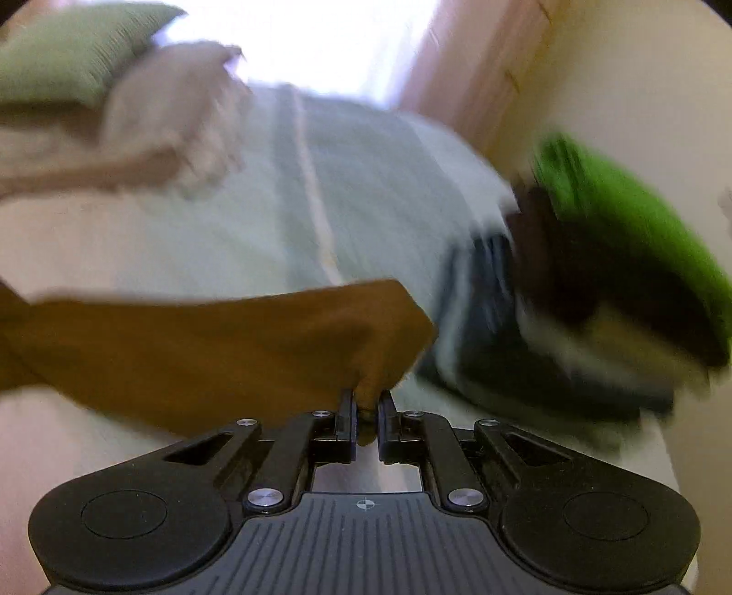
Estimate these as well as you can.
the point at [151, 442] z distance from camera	17.7 cm.
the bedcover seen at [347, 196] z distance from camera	53.5 cm.
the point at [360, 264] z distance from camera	43.7 cm.
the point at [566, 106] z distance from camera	104.9 cm.
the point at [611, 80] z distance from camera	84.3 cm.
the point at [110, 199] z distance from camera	35.6 cm.
